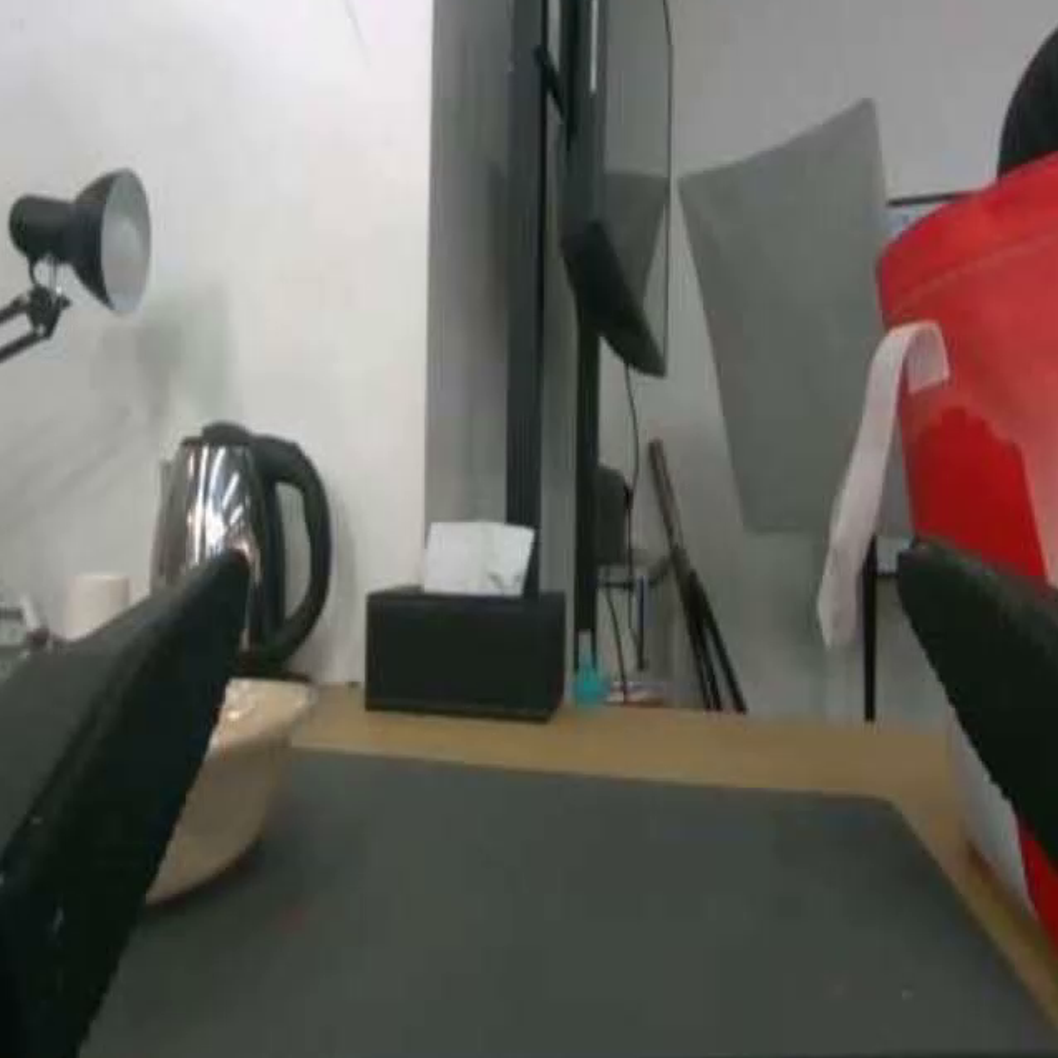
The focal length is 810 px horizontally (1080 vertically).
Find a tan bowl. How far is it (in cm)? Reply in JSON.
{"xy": [224, 808], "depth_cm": 41.7}
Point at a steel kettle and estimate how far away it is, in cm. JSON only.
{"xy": [224, 476], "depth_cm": 89.0}
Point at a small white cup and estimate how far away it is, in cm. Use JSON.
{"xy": [92, 596], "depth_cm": 86.6}
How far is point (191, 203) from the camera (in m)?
1.045
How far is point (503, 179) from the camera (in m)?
1.202
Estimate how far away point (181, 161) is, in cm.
104.9
